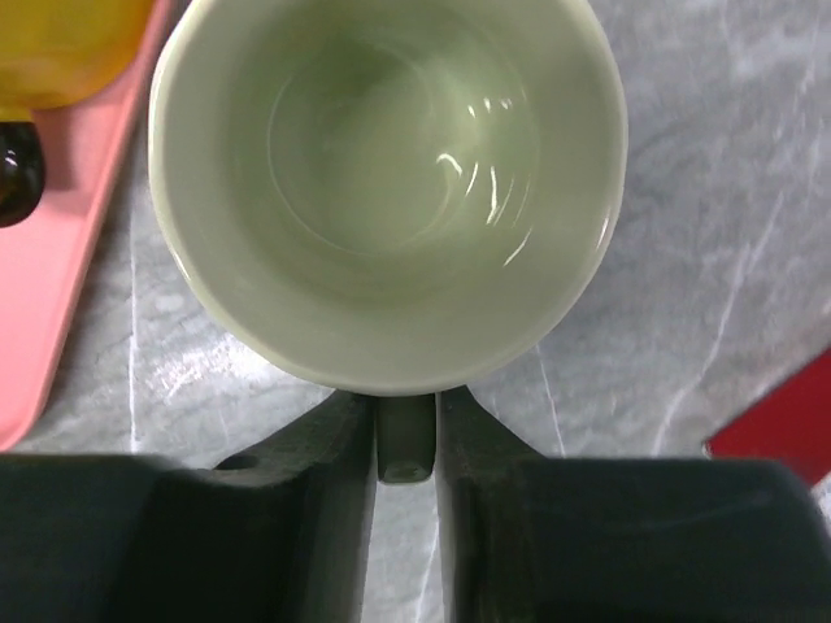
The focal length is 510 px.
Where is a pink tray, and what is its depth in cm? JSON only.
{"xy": [47, 249], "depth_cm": 17.3}
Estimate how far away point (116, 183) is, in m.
0.168
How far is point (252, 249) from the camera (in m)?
0.119
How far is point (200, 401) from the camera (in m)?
0.196
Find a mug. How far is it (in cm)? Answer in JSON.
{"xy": [387, 178], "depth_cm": 15.9}
